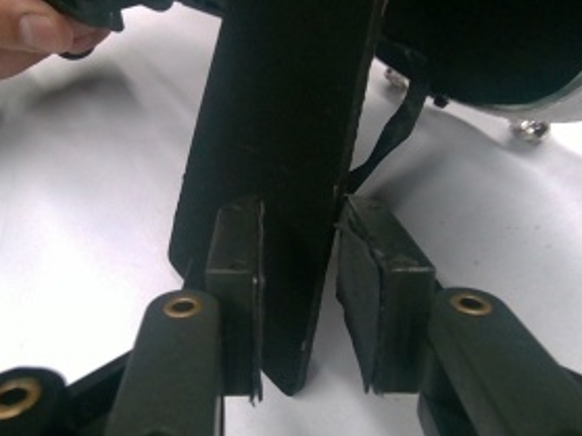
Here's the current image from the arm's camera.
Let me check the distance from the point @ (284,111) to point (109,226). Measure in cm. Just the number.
12.1
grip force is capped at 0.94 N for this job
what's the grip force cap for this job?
the grip force is capped at 0.94 N.
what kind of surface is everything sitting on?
a plain whitish surface
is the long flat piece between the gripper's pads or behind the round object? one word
between
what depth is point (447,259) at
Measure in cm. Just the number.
14.9
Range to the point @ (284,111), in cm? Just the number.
9.4
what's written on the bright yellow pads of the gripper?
the pads are black, with no visible writing
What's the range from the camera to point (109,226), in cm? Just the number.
18.5
